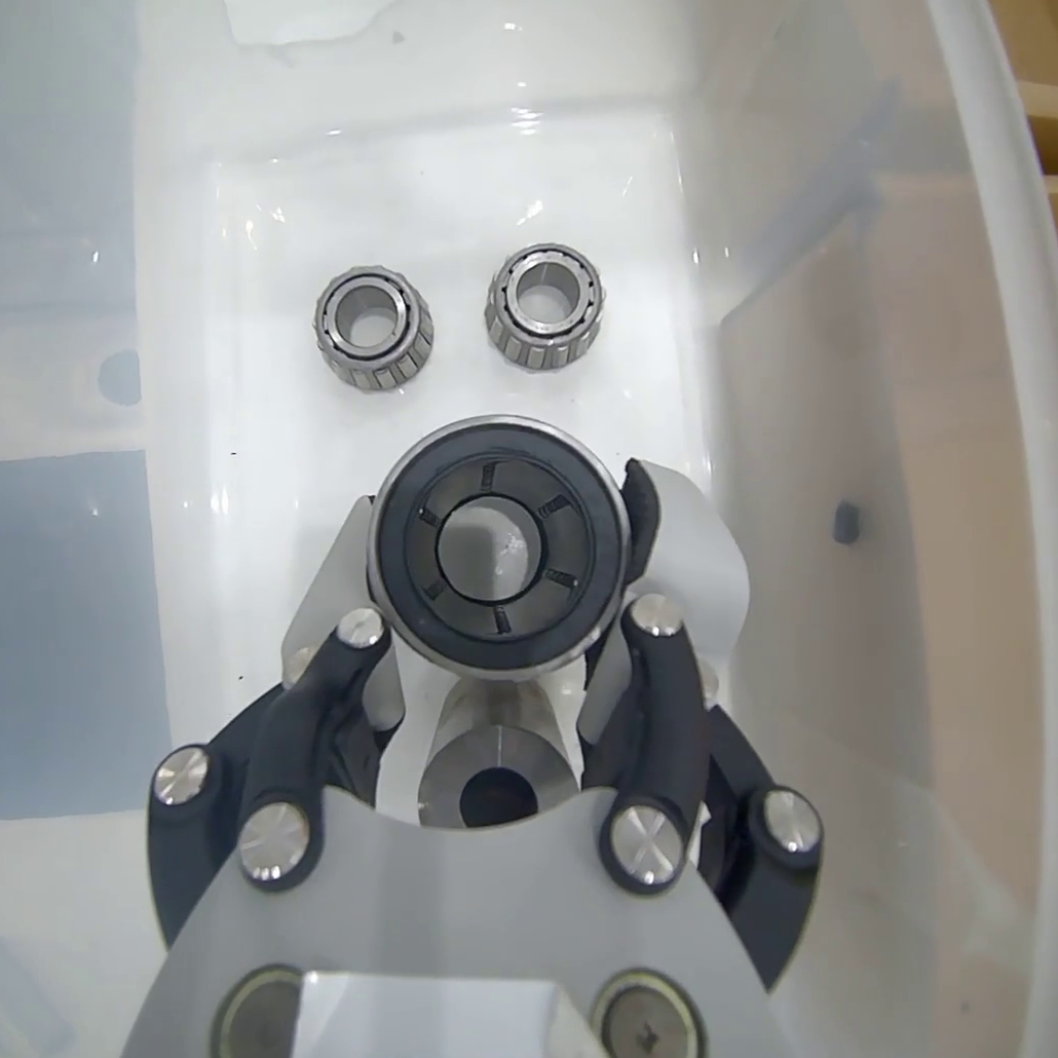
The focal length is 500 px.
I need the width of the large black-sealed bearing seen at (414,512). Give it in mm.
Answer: 51
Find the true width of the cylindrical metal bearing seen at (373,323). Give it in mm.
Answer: 36
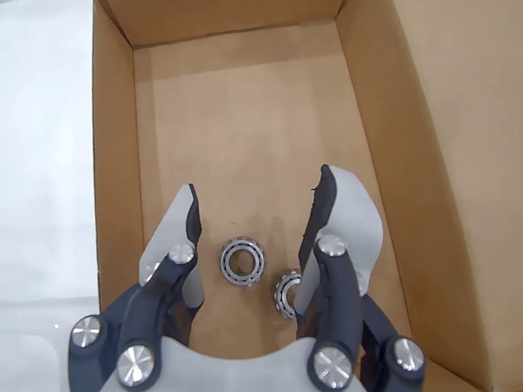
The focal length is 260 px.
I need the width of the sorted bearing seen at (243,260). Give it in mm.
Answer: 34
